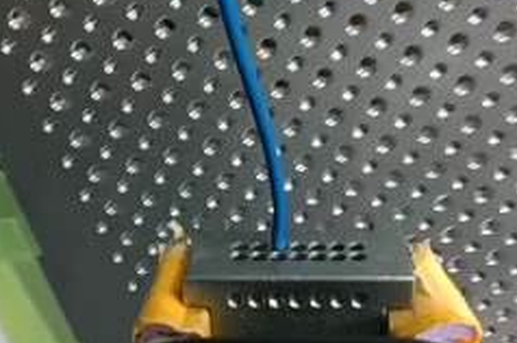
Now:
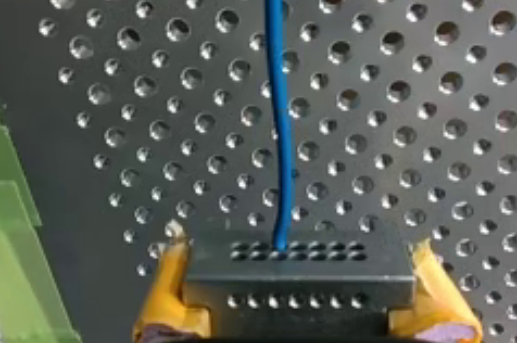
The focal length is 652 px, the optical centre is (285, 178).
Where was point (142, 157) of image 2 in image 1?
[123, 188]
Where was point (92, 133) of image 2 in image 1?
[77, 172]
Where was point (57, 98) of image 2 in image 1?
[45, 142]
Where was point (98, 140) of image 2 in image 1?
[83, 176]
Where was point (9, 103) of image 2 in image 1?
[3, 152]
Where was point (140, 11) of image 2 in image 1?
[109, 67]
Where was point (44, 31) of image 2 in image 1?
[28, 90]
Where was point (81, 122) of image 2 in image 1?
[67, 163]
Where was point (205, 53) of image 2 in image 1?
[168, 96]
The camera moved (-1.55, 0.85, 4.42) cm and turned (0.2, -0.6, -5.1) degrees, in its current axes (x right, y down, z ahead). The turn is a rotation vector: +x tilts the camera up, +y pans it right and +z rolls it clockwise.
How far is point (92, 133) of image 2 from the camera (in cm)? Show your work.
Match in image 1: (77, 172)
Lens distortion: small
Without the rotation = (77, 172) rotated by (-0.2, 0.6, 5.1) degrees = (86, 156)
Disparity in y = 156 - 133 = 23 px
Pixels from centre = 156 - 178 = -22 px
Depth = (focal length * move down - pixels from centre * move ahead) / disparity = (652 * 0.85 - (-22) * 4.42) / 23 = (554.2 - (-97.24)) / 23 = 651.44 / 23 = 28.3 cm
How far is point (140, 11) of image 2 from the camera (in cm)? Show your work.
Match in image 1: (109, 67)
Lens distortion: small
Without the rotation = (109, 67) rotated by (-0.2, 0.6, 5.1) degrees = (127, 55)
Disparity in y = 55 - 11 = 44 px
Pixels from centre = 55 - 178 = -123 px
Depth = (focal length * move down - pixels from centre * move ahead) / disparity = (652 * 0.85 - (-123) * 4.42) / 44 = (554.2 - (-543.66)) / 44 = 1097.86 / 44 = 25.0 cm
